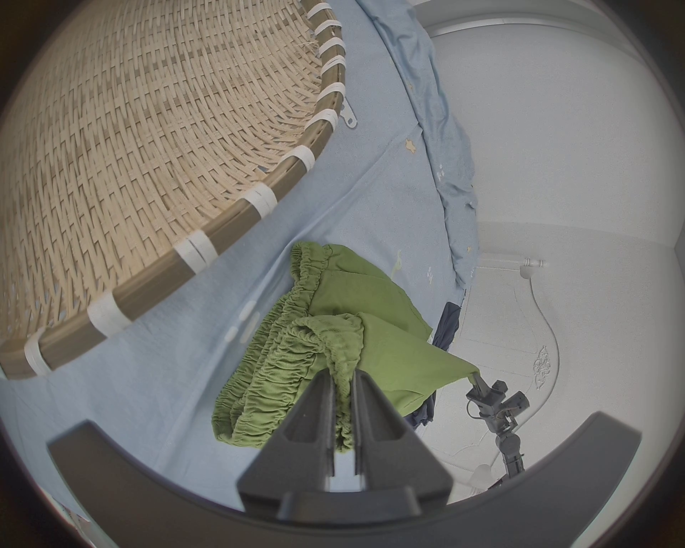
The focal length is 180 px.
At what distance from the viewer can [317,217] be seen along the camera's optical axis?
165mm

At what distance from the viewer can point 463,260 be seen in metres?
0.671

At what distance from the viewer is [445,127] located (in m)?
0.360

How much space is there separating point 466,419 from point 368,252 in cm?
105.6

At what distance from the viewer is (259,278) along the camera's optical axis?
129 millimetres

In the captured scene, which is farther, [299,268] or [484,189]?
[484,189]

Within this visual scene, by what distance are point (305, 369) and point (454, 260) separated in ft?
2.444

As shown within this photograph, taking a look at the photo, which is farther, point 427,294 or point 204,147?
point 427,294

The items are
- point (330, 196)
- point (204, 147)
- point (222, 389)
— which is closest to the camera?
point (204, 147)

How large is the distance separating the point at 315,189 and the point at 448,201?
486 mm

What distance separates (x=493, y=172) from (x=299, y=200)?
5.474ft

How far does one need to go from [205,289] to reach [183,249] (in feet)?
0.268

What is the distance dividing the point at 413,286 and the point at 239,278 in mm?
330

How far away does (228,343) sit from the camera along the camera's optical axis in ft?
0.376

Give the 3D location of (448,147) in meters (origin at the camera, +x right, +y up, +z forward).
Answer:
(0.284, 0.340, 0.391)

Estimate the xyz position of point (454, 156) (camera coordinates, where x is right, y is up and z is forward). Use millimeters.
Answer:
(309, 328, 410)

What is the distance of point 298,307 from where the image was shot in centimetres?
14.1

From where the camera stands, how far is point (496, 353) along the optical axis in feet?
2.568

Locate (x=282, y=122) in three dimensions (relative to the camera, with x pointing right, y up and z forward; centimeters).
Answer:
(-4.0, 10.1, 9.8)

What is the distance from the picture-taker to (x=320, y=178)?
162mm

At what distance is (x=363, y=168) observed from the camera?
0.208 metres

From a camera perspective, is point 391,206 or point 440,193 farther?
point 440,193

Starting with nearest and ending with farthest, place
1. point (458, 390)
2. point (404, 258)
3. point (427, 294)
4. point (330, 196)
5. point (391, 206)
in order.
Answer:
point (330, 196)
point (391, 206)
point (404, 258)
point (427, 294)
point (458, 390)
